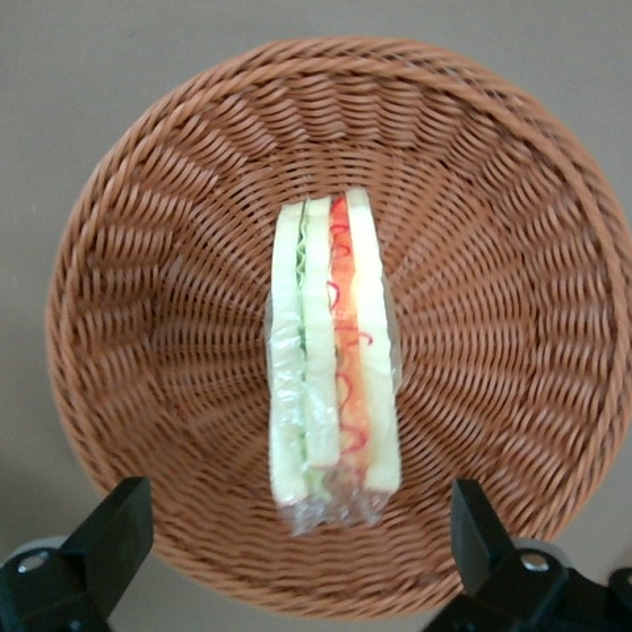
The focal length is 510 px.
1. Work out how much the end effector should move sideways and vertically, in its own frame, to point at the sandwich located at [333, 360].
Right: 0.9 cm, up: 3.0 cm
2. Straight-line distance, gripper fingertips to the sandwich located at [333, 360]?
About 5.6 cm
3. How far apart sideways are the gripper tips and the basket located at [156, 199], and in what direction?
Left: 8.1 cm
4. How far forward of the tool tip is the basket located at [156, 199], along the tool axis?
About 11.0 cm
